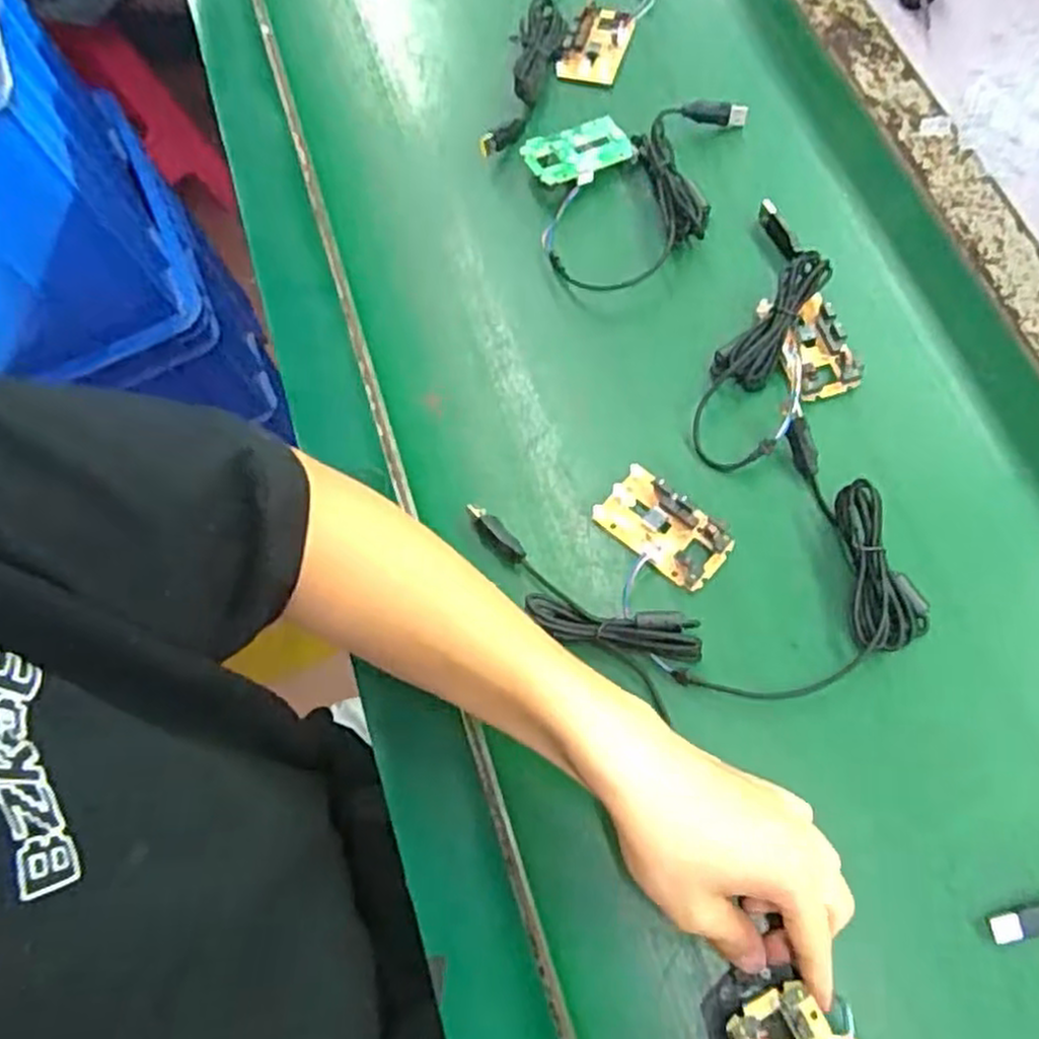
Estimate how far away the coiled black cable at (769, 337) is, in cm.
49.6
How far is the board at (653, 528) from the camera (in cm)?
45.4
